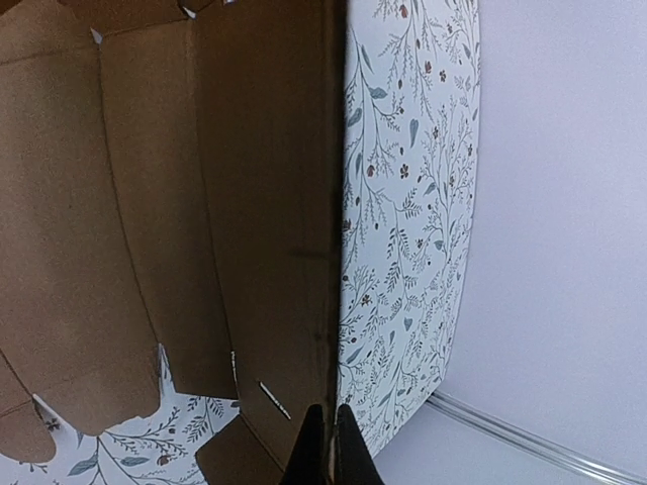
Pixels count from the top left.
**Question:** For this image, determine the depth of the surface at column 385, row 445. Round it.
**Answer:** Around 0.56 m

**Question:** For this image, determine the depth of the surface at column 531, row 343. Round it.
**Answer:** Around 0.53 m

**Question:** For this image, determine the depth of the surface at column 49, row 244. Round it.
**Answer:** Around 0.14 m

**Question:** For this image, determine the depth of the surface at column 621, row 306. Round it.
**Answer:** Around 0.40 m

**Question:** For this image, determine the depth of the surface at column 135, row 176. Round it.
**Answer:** Around 0.16 m

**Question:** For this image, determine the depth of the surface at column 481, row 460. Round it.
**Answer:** Around 0.55 m

